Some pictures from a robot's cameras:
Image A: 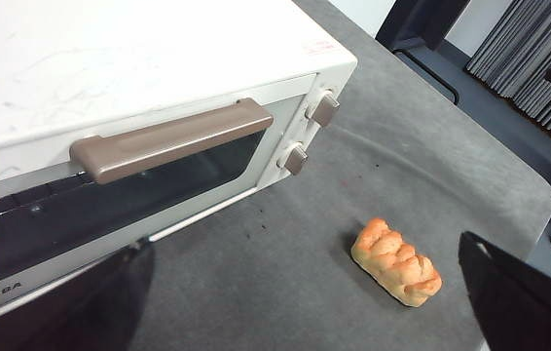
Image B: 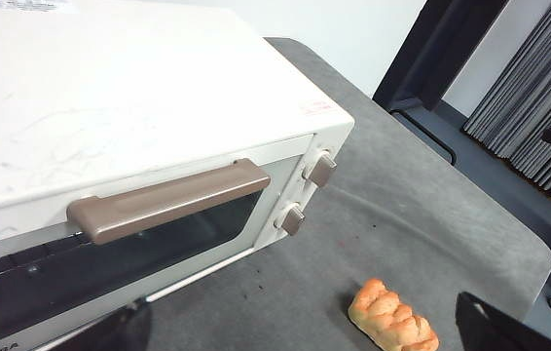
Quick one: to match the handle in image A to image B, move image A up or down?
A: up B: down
B
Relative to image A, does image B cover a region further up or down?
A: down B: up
B
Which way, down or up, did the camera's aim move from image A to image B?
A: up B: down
A
